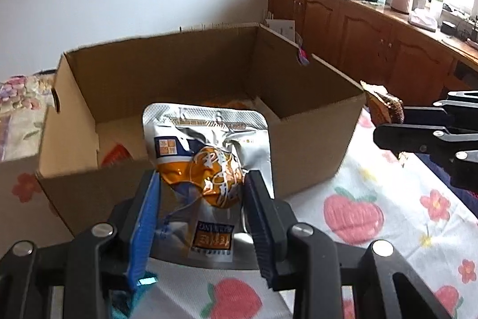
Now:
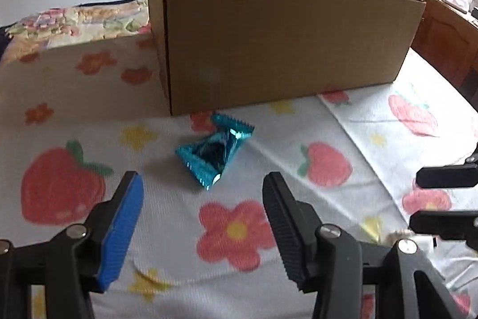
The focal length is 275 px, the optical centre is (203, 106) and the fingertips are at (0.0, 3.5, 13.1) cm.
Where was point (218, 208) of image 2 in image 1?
out of view
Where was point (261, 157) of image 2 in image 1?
[166, 300]
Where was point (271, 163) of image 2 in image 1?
[175, 306]
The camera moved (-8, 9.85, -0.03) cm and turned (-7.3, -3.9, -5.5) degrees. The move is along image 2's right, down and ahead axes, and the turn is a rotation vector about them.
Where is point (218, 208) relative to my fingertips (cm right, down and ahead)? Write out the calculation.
In image 1: out of view, so can't triangulate
Estimated depth ≈ 18.2 cm
Right of the camera ≈ 1.0 cm
Down from the camera ≈ 7.1 cm
From the fingertips = (right, down, depth) - fingertips = (1.0, 7.1, 18.2) - (0.0, 3.5, 13.1) = (1.0, 3.6, 5.1) cm
Would the fingertips close on that exact spot? no
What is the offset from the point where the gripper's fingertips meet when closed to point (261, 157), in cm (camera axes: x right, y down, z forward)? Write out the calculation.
In image 1: (166, 300)
Lens distortion: too large to triangulate
Estimated depth ≈ 21.9 cm
Right of the camera = (x - centre x) * depth / focal length = (261 - 203) * 21.9 / 275 = 4.6 cm
Down from the camera = (y - centre y) * depth / focal length = (157 - 106) * 21.9 / 275 = 4.1 cm
From the fingertips = (right, down, depth) - fingertips = (4.6, 4.1, 21.9) - (0.0, 3.5, 13.1) = (4.6, 0.6, 8.8) cm
Would the fingertips close on that exact spot? no
